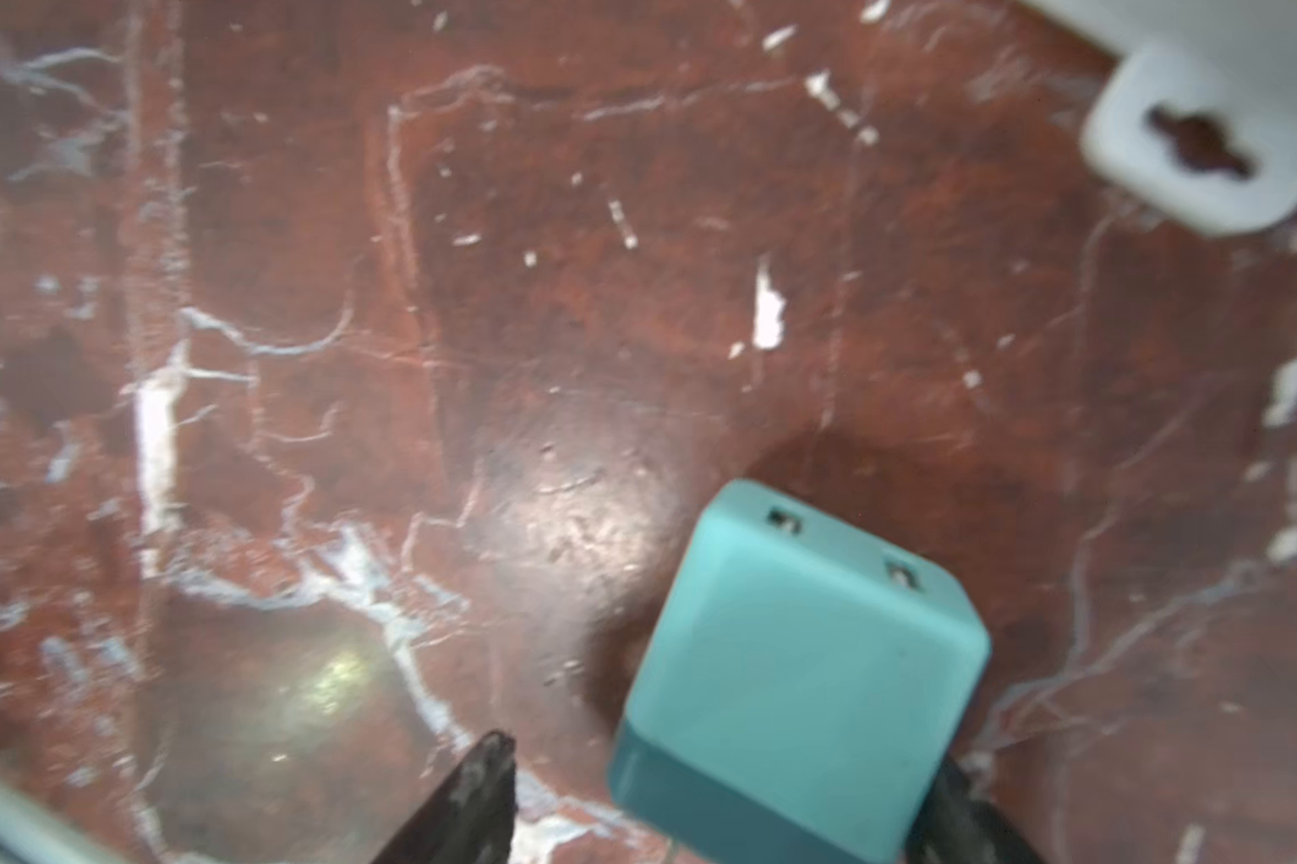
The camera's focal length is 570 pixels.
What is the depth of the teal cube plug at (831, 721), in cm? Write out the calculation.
Actual size ≈ 4.1 cm
Edges: (651, 640), (936, 768)
Apparent size = √((936 - 651)² + (768 - 640)²) = 312 px
Distance = focal length · actual size / apparent size = 570 · 4.1 / 312 = 7.5 cm
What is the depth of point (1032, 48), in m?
0.082
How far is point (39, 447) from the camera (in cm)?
14.1
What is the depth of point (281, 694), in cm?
13.3
